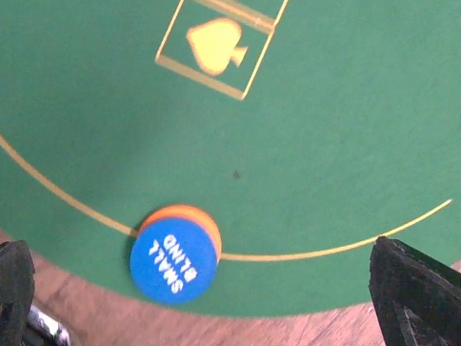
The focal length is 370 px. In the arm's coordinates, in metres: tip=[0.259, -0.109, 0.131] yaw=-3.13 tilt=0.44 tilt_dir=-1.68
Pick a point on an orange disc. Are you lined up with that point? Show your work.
Orange disc: at (179, 211)
Where the gripper would land: (190, 187)
Offset right in the picture ≈ -0.006 m
Offset up in the picture ≈ -0.014 m
Picture right, in the arm's axes = (cos(yaw), sin(yaw)) = (cos(-3.13), sin(-3.13)) = (-1.000, -0.012)
Picture up, in the arm's axes = (-sin(yaw), cos(yaw)) = (0.012, -1.000)
Move = offset right × picture right + offset up × picture up = -0.006 × (-1.000, -0.012) + (-0.014) × (0.012, -1.000) = (0.006, 0.014) m
Goal = tip + move = (0.259, -0.109) + (0.006, 0.014) = (0.265, -0.095) m
Length of the move = √(0.006² + 0.014²) = 0.015 m
Lined up (within 0.02 m)? 0.015 < 0.02, so yes
